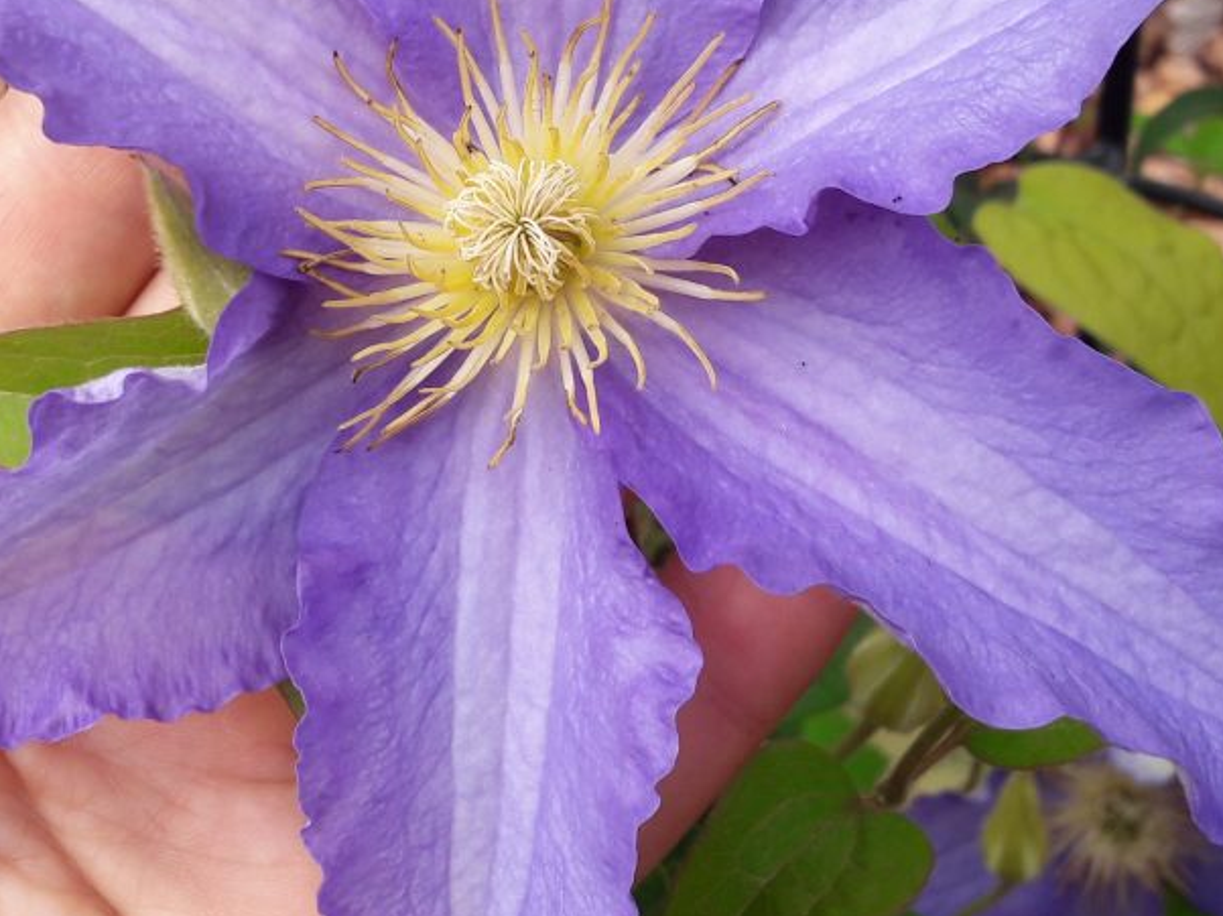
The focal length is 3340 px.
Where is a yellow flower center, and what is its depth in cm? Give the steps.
Pixel: (525, 224)
Edge pixels: (354, 342), (728, 80)
Size in the image = sqrt((728 - 354)^2 + (342 - 80)^2) = 457 px
Physical size ≈ 4.1 cm
Distance from the camera = focal length * physical size / size in the image = 3340 * 4.1 / 457 = 30.0 cm
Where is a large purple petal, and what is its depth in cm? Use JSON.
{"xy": [1024, 529], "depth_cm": 27.7}
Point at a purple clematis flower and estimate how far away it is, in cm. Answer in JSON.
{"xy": [561, 212], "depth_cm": 30.2}
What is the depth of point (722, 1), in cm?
29.3
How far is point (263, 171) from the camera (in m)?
0.30
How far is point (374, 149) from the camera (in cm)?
30.4
